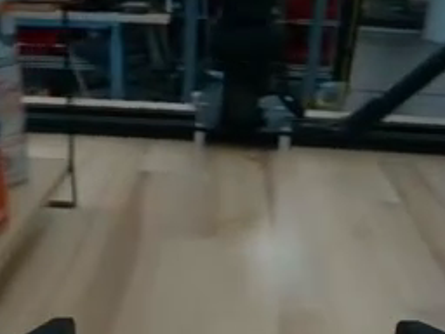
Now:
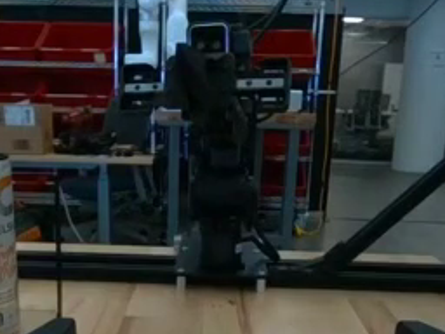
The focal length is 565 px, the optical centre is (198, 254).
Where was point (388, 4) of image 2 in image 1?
out of view
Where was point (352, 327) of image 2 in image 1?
[379, 188]
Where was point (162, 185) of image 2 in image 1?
[178, 49]
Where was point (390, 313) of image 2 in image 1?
[421, 176]
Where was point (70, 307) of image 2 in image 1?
[82, 160]
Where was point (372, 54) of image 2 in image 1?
out of view
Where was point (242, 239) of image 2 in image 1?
[266, 92]
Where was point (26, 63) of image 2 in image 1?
out of view
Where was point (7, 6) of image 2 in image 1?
out of view
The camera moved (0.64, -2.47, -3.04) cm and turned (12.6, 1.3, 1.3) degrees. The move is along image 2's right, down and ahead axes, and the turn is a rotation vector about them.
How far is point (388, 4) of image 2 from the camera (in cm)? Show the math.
In image 1: out of view, so can't triangulate
Depth ~ 491.3 cm
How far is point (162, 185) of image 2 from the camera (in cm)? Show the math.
In image 1: (178, 49)
Lens distortion: small
Without the rotation = (178, 49) rotated by (-12.6, -1.3, -1.3) degrees = (163, 182)
Shift in y = 182 - 185 = -3 px, too small to triangulate
Depth ~ 349.3 cm
